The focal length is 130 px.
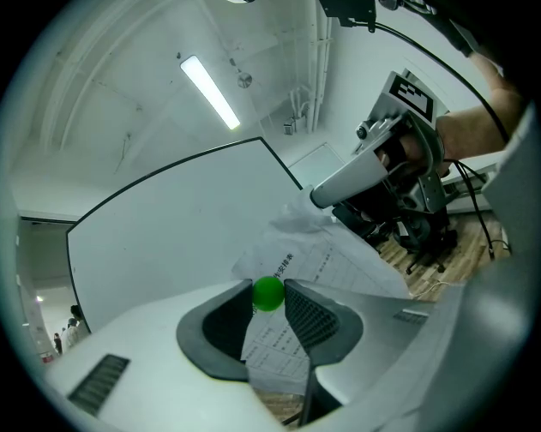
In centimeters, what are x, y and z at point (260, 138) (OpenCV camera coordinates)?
(-5.4, -41.1, 62.2)

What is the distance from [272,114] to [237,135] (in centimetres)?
89.7

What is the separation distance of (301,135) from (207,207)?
10.632 feet

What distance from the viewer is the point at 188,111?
1.52 m

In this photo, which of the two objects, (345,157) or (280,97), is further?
(345,157)

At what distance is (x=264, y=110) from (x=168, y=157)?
2.14 m

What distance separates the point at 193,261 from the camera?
1.178 ft

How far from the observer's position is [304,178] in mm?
2577

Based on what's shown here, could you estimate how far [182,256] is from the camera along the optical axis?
0.35m

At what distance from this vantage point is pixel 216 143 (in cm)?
240.4

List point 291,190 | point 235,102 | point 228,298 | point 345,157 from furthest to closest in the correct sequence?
point 345,157, point 235,102, point 291,190, point 228,298

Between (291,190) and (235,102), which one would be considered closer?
(291,190)

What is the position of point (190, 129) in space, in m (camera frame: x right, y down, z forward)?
(-1.404, -1.526, 1.814)

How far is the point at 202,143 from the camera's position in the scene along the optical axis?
2.21 m

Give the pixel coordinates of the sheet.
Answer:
[333,262]

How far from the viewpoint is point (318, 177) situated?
8.419 feet

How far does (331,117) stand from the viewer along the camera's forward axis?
229.0cm

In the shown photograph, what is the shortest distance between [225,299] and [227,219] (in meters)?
0.39
